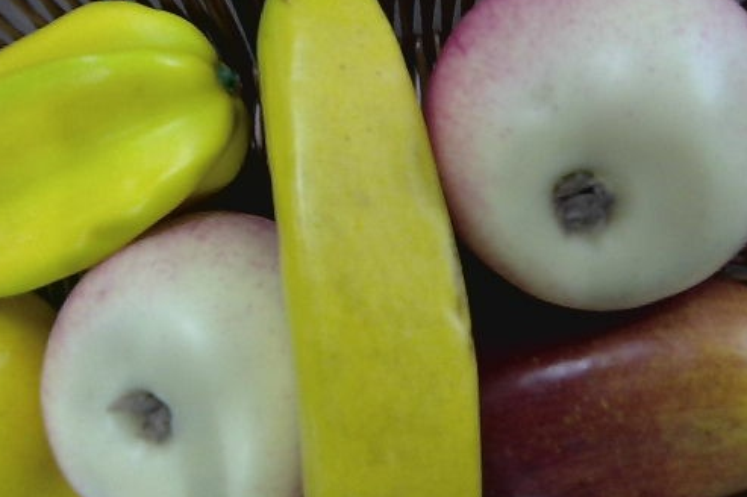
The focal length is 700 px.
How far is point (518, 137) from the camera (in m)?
0.14
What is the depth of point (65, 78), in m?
0.16
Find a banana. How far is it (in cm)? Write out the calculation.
Location: (368, 258)
Edges: (282, 268), (456, 250)
Size in the image = sqrt((456 - 282)^2 + (268 - 250)^2) = 175 px
Actual size ≈ 3.4 cm
Depth = focal length * actual size / size in the image = 700 * 3.4 / 175 = 13.6 cm
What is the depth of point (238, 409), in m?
0.15
